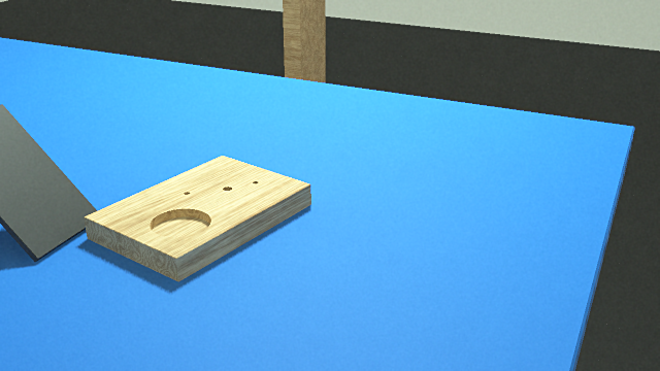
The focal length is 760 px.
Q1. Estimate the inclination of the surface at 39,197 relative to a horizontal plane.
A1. 44 degrees

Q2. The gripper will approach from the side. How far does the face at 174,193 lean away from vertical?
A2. 90 degrees

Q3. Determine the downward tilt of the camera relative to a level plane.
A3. 25 degrees

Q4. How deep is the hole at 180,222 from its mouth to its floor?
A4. 0.8 centimetres

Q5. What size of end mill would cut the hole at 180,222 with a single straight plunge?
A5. 5.1 centimetres

